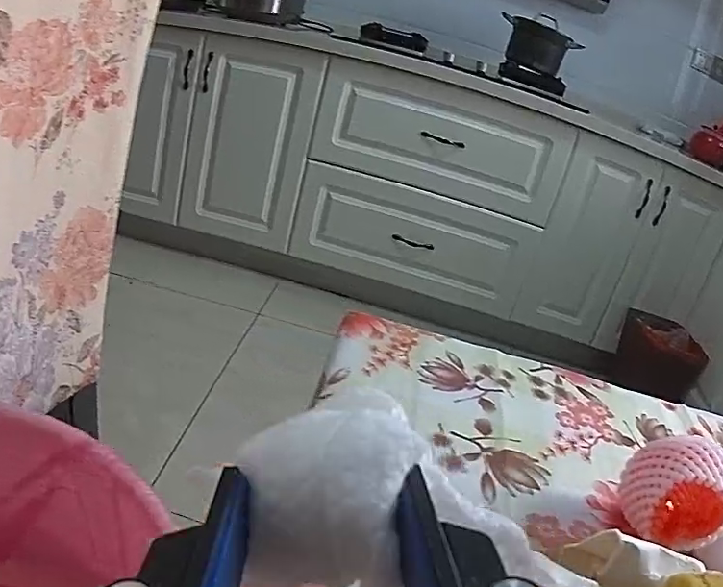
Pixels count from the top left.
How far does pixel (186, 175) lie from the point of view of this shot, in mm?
1811 mm
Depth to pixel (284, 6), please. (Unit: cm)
172.4 cm
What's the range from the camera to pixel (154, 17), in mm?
555 mm
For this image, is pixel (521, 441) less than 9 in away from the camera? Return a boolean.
False
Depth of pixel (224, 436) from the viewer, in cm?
124.9 cm
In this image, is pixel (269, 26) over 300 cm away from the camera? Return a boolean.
False
